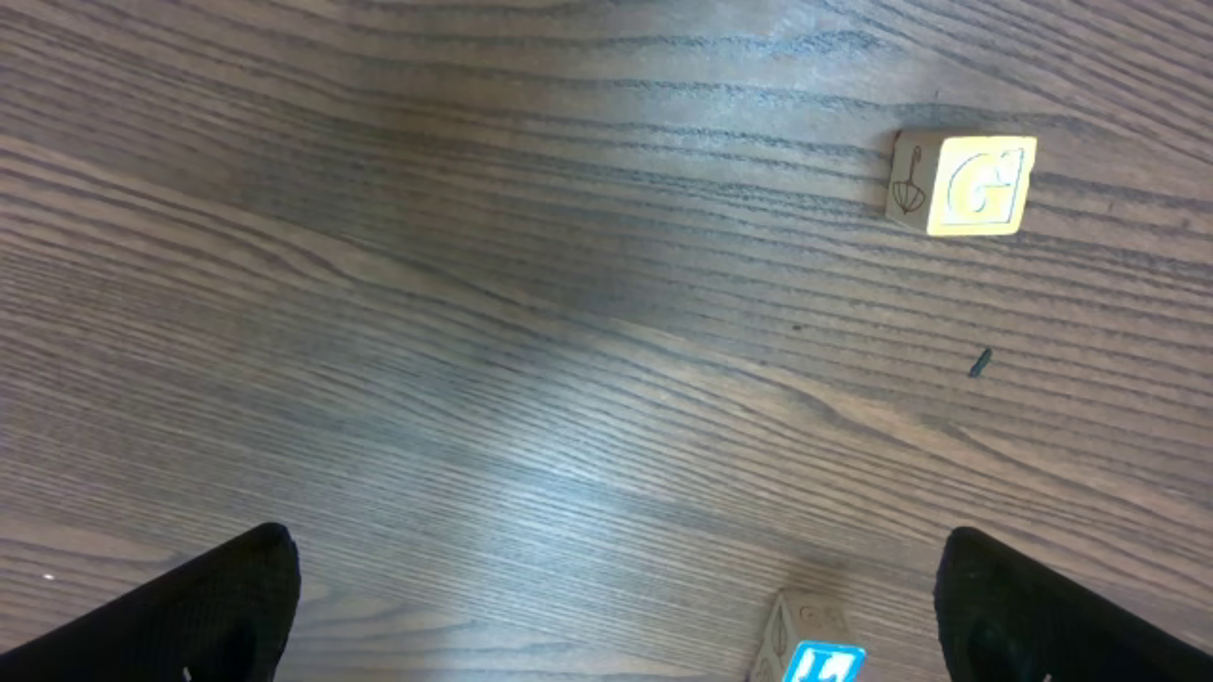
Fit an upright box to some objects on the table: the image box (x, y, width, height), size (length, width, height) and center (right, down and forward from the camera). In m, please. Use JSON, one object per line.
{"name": "wooden letter block", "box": [885, 131, 152, 106], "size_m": [0.033, 0.030, 0.033], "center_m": [0.113, -0.053, 0.202]}

